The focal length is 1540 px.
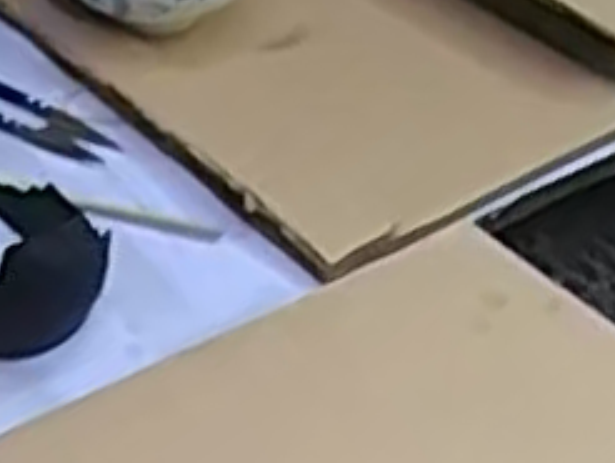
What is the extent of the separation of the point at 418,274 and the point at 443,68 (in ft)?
0.647

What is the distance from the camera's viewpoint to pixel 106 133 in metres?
0.716

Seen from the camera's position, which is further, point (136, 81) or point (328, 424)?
point (136, 81)

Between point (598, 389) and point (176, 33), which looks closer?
point (598, 389)

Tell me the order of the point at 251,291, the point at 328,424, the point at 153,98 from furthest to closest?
1. the point at 153,98
2. the point at 251,291
3. the point at 328,424

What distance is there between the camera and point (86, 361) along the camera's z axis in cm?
60.0

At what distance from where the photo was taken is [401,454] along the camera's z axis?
53.1 cm

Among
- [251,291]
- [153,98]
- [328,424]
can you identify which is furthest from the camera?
[153,98]

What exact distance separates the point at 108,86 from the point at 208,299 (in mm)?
151

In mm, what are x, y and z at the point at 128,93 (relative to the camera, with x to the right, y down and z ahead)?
(-85, -66, 731)

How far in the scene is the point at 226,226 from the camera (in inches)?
26.19

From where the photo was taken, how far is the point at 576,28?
2.542 feet

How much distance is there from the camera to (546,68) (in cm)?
77.7

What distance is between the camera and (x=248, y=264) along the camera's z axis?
651 mm

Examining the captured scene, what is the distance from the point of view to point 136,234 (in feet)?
2.130

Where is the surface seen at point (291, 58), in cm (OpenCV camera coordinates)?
(-0.8, -8.5, 76.0)

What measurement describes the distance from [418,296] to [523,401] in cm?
5.5

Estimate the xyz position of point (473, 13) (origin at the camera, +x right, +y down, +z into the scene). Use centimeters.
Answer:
(8.6, -11.2, 80.2)

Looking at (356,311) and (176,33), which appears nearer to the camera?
(356,311)

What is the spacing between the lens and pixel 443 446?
538mm

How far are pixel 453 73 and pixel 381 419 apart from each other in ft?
0.870

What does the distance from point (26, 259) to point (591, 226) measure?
32.3 cm

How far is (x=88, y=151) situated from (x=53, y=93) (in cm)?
4.8
